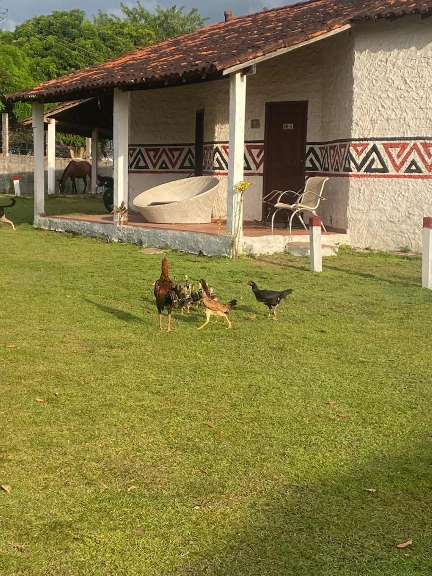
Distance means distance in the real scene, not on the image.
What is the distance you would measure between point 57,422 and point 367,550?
1866mm

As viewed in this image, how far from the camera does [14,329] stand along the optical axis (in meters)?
5.45

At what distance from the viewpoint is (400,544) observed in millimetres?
2514

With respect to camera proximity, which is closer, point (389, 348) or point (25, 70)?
point (389, 348)

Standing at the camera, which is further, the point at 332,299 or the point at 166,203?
the point at 166,203

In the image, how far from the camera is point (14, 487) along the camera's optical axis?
112 inches

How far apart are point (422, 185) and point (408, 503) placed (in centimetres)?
896

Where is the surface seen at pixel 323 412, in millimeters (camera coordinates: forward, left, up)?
(3844, -657, -761)

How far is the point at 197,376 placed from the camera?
4.43m

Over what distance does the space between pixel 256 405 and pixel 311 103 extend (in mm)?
9997

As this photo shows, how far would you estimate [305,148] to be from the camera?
42.5 feet

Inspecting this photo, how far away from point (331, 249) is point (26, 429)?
8.15 metres

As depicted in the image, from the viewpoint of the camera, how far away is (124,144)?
1180 centimetres

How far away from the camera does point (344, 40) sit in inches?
452

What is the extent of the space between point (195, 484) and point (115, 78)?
946 cm

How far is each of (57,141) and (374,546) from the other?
3841cm

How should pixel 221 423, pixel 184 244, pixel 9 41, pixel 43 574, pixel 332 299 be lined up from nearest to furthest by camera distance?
pixel 43 574 → pixel 221 423 → pixel 332 299 → pixel 184 244 → pixel 9 41

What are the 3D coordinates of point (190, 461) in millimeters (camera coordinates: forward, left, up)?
(3162, 128, -873)

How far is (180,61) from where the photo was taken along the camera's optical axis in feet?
35.1

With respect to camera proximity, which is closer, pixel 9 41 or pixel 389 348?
pixel 389 348

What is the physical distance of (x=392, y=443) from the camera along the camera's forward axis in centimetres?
343

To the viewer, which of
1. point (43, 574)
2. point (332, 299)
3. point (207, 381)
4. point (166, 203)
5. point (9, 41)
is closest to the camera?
point (43, 574)

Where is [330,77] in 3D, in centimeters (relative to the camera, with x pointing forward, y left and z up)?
(1224, -221, 408)
